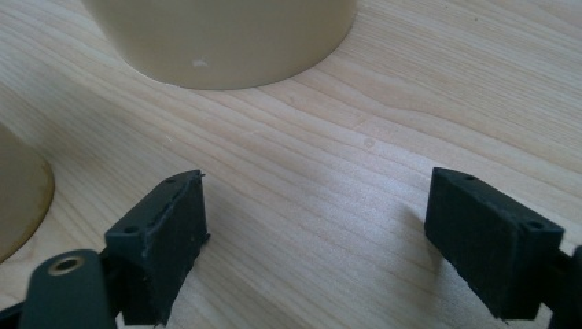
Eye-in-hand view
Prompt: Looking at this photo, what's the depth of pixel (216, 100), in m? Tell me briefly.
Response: The estimated depth of pixel (216, 100) from the camera is 0.131 m.

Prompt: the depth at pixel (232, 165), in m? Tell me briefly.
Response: The range from the camera to pixel (232, 165) is 0.115 m.

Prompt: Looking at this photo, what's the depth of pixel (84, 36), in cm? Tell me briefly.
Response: Pixel (84, 36) has a depth from the camera of 15.2 cm.

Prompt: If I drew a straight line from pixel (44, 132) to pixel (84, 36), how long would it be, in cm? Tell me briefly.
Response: The actual distance between pixel (44, 132) and pixel (84, 36) is close to 6.1 cm.

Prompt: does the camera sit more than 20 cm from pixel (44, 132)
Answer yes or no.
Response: No.

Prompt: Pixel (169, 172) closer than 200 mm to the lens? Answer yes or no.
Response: Yes.

